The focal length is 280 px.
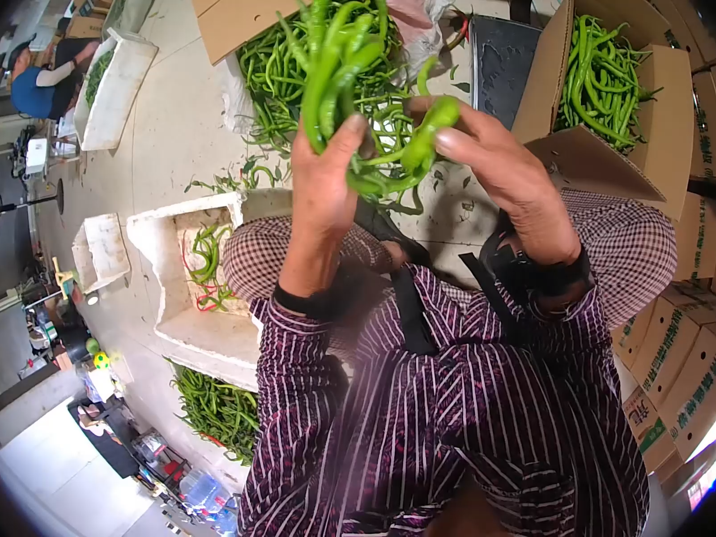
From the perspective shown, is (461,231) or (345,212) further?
(461,231)

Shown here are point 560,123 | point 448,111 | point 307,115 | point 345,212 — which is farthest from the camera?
point 560,123

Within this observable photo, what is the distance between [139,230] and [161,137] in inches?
17.25

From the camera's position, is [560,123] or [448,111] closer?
[448,111]

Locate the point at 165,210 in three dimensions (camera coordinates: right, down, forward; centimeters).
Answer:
(-52.1, -14.9, 59.9)

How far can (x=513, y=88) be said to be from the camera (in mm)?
434

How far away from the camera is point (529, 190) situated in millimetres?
178

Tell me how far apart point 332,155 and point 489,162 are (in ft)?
0.41

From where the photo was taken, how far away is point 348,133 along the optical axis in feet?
0.68

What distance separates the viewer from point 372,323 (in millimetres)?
405

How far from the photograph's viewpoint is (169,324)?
2.695ft

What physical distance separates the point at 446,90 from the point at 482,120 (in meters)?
0.50

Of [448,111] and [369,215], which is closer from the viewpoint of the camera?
[448,111]

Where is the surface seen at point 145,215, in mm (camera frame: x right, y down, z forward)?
(-654, -153, 649)

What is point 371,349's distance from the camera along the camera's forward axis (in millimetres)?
394

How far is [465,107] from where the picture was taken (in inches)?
7.67

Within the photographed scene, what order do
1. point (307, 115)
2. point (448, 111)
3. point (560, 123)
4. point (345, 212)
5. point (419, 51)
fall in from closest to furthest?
1. point (448, 111)
2. point (307, 115)
3. point (345, 212)
4. point (560, 123)
5. point (419, 51)

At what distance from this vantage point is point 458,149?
166 mm

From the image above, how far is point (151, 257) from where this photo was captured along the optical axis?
0.81 metres

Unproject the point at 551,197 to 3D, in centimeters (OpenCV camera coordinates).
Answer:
(16.3, -5.7, 18.3)

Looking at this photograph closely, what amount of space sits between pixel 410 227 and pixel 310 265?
475 mm

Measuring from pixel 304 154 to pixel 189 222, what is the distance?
2.802 feet

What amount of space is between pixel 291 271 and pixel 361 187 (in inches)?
4.19
